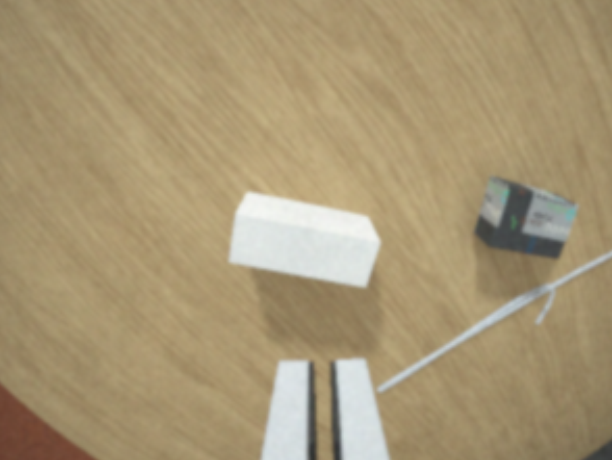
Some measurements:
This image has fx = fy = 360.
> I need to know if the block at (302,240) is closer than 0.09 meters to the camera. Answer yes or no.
No
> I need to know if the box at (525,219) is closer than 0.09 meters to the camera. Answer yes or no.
No
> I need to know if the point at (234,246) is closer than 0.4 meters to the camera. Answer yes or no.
Yes
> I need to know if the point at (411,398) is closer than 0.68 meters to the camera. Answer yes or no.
Yes
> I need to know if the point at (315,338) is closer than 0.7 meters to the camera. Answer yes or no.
Yes
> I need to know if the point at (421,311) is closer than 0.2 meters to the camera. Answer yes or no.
No
